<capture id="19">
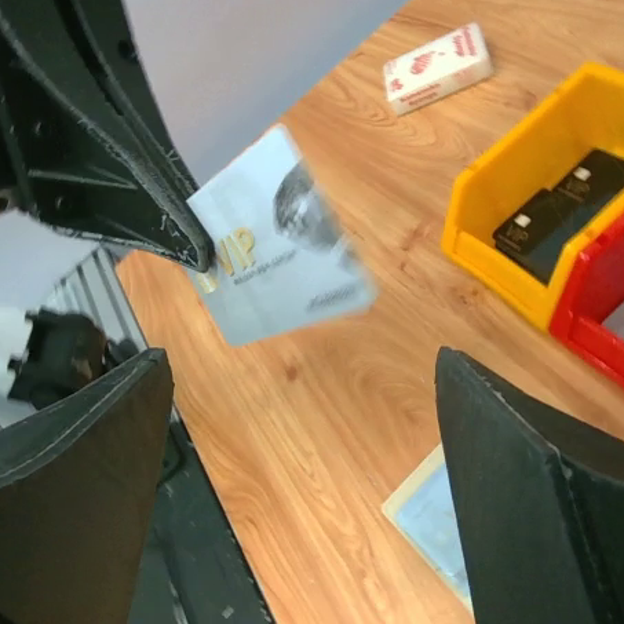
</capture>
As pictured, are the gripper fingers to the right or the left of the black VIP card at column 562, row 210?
Left.

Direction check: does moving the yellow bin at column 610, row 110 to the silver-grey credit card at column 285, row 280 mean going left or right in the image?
Left.

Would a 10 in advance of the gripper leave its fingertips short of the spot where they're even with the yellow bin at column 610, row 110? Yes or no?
Yes.

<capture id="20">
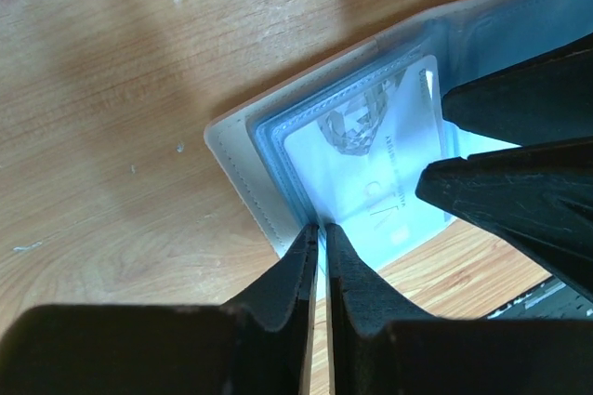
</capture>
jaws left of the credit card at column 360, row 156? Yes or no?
Yes.

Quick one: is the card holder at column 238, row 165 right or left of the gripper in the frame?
Left.

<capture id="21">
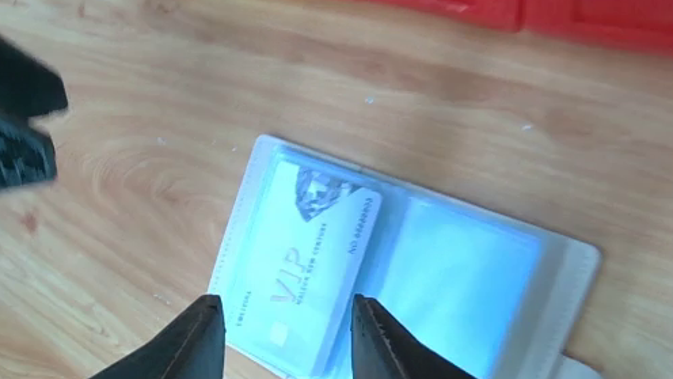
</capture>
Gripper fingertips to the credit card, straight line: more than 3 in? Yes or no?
Yes.

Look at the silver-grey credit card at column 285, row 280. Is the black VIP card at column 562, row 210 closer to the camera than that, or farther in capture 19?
Farther.

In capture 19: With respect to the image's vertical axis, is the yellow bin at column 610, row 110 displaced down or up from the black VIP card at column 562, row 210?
Up.

